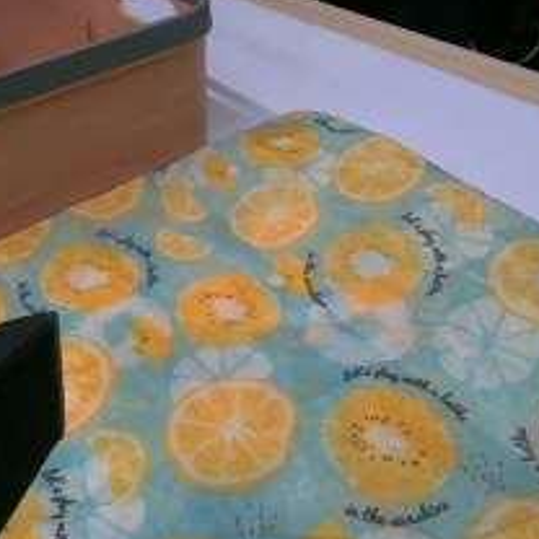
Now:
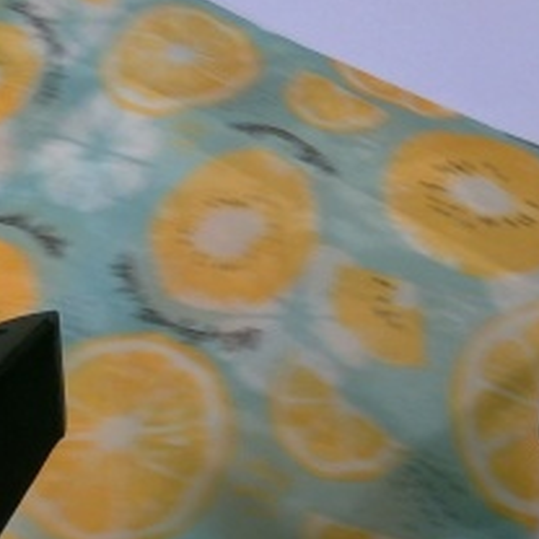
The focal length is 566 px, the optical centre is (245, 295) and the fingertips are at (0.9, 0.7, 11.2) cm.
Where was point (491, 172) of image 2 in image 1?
out of view
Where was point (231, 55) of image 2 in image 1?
out of view
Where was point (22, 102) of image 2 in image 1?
[413, 291]
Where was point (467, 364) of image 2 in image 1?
out of view
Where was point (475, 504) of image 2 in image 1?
out of view
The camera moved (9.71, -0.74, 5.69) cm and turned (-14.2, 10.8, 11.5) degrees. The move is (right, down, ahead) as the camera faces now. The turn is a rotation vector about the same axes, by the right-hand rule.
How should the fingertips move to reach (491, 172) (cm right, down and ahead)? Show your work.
Same point in image 1: out of view, so can't triangulate
Estimated depth ≈ 16.2 cm
Right of the camera = (x - centre x) · depth / focal length = (491 - 245) · 16.2 / 566 = 7.0 cm
Down from the camera = (y - centre y) · depth / focal length = (172 - 295) · 16.2 / 566 = -3.5 cm
From the fingertips = (right, down, depth) - fingertips = (7.0, -3.5, 16.2) - (0.9, 0.7, 11.2) = (6.1, -4.2, 5.0) cm
Is that point where the fingertips would close? no
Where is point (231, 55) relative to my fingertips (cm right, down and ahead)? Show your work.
Same point in image 1: out of view, so can't triangulate
Estimated depth ≈ 19.5 cm
Right of the camera = (x - centre x) · depth / focal length = (231 - 245) · 19.5 / 566 = -0.5 cm
Down from the camera = (y - centre y) · depth / focal length = (55 - 295) · 19.5 / 566 = -8.3 cm
From the fingertips = (right, down, depth) - fingertips = (-0.5, -8.3, 19.5) - (0.9, 0.7, 11.2) = (-1.4, -9.0, 8.3) cm
Is that point where the fingertips would close? no
